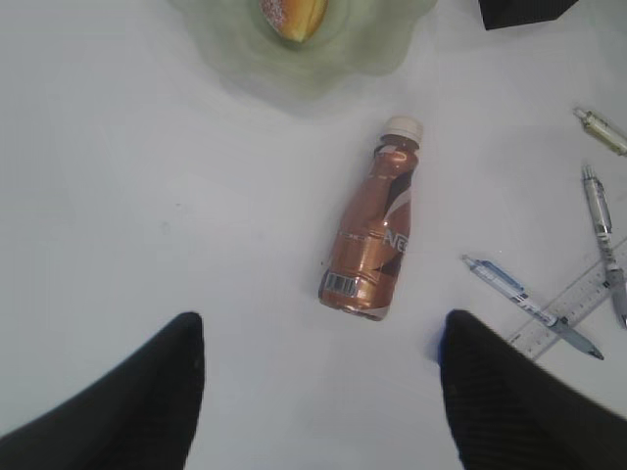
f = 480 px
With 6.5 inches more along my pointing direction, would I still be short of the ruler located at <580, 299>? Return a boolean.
true

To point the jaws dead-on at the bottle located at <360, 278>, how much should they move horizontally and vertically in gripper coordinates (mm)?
The gripper should go 30 millimetres to the right and 98 millimetres down.

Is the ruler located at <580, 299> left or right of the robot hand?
Right.

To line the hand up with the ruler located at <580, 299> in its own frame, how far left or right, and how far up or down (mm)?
In the gripper frame, pointing the fingers straight at the ruler located at <580, 299> calls for a shift of 227 millimetres to the right and 144 millimetres down.

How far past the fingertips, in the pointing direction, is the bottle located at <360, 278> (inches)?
8.6 inches in the pointing direction.

